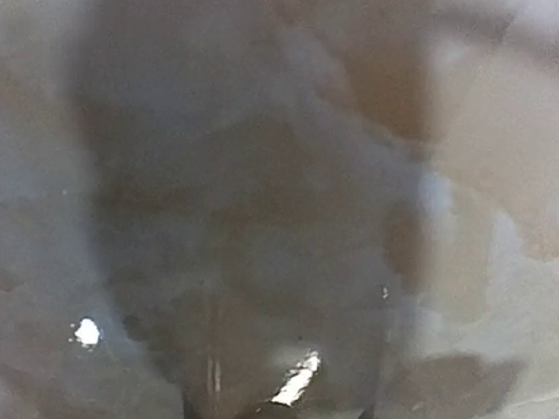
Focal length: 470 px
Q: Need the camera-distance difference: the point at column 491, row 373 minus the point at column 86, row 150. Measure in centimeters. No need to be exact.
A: 3
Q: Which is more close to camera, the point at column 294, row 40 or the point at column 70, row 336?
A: point at column 294, row 40
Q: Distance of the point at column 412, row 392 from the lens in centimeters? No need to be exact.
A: 8
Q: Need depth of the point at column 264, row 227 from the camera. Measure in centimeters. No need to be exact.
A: 6
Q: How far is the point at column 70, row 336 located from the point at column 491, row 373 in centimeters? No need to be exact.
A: 8
